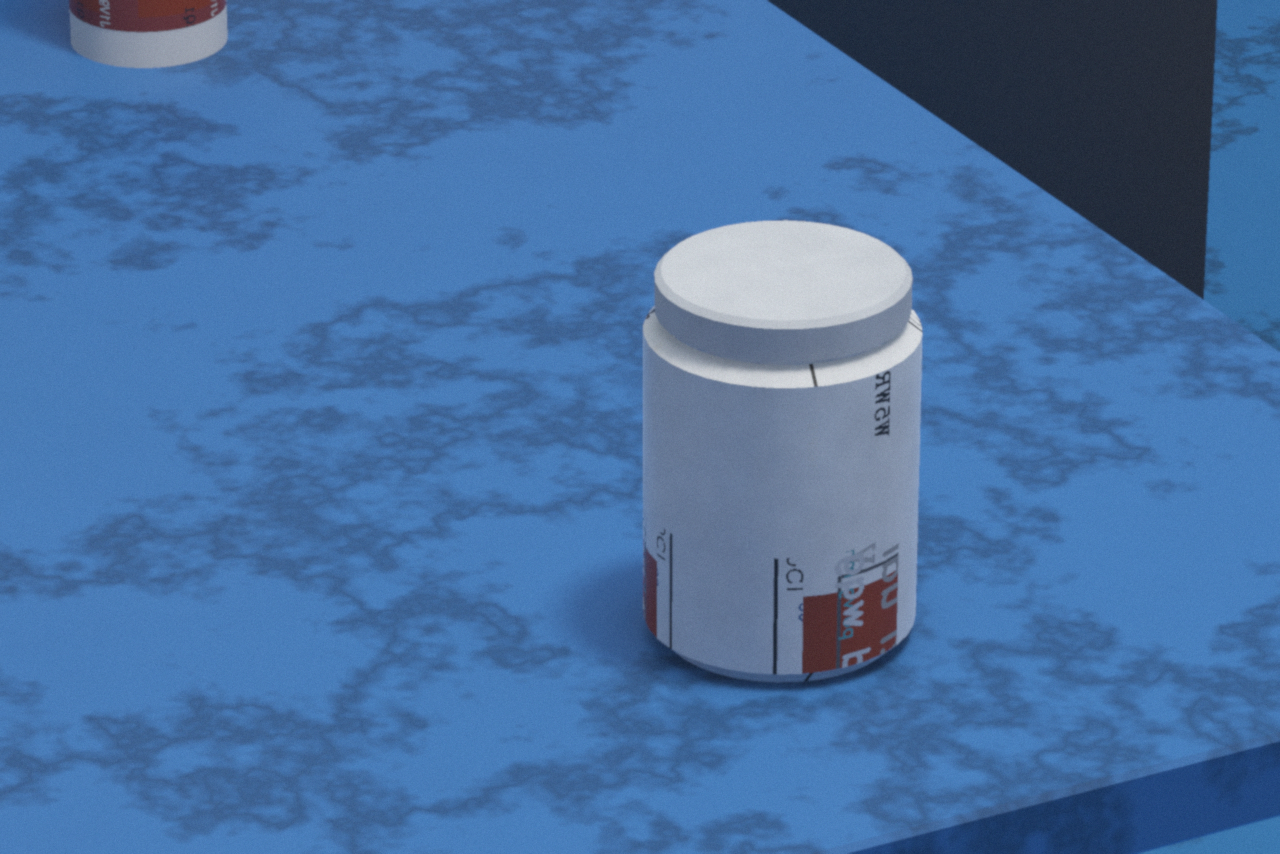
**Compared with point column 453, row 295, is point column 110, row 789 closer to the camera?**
Yes

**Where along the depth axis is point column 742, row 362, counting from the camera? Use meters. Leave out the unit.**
1.74

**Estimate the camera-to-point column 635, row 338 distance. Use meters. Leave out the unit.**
2.02

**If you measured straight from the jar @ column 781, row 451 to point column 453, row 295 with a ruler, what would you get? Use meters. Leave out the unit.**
0.33

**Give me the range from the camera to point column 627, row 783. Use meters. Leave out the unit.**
1.73

